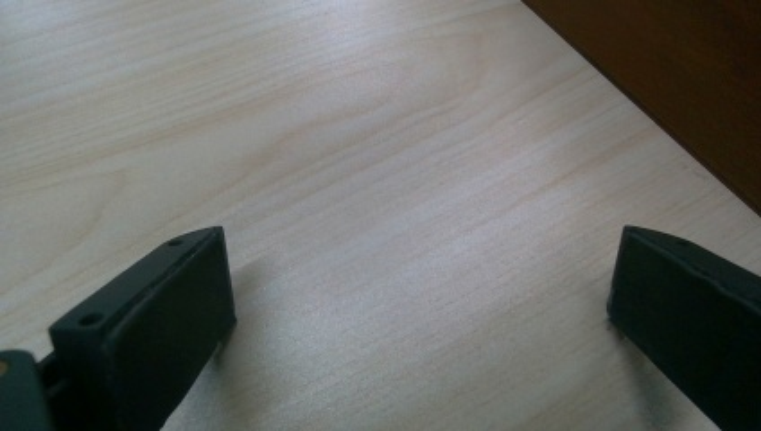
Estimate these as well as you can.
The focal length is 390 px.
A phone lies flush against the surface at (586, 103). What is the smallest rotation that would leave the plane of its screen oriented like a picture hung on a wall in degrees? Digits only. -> 90
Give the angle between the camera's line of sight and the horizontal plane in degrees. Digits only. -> 64
